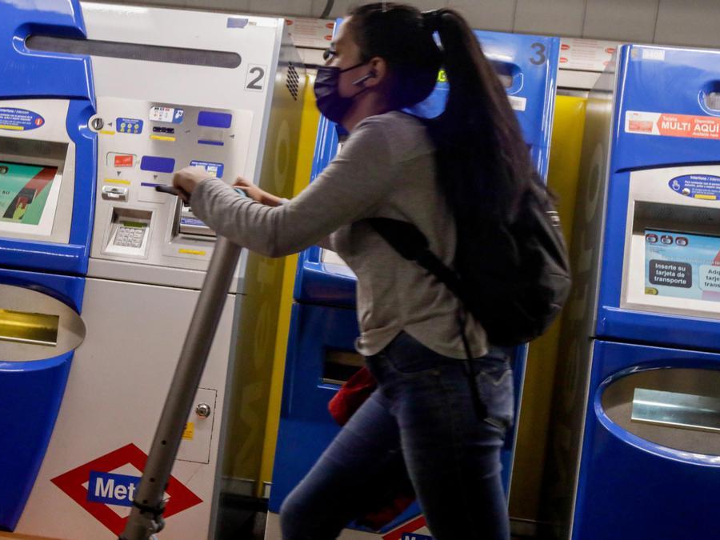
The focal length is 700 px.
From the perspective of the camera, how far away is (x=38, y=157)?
7.10 feet

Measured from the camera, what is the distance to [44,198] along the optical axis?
83.0 inches

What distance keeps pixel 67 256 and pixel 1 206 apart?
29cm

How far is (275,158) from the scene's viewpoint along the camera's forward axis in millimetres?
2356

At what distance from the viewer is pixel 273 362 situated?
2.76 m

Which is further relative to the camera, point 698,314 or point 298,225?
point 698,314

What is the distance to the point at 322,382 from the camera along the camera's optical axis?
2086 millimetres

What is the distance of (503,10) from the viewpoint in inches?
124

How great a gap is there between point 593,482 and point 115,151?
1718 mm

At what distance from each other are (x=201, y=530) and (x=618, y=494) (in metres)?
1.21

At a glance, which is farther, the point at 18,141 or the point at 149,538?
the point at 18,141

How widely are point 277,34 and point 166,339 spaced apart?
100 centimetres

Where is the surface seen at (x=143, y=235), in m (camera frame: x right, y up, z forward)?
(-0.65, 0.10, 2.08)

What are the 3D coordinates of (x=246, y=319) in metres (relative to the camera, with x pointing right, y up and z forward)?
(-0.36, -0.15, 2.17)

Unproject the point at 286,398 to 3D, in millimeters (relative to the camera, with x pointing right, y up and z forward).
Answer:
(-219, -383, 2088)

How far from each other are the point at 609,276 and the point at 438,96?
744mm

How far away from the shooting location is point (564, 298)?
1.13m

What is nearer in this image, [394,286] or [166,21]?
[394,286]

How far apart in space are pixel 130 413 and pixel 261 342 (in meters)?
0.54

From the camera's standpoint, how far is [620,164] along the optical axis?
2.10m

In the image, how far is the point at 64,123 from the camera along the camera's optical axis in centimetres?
210
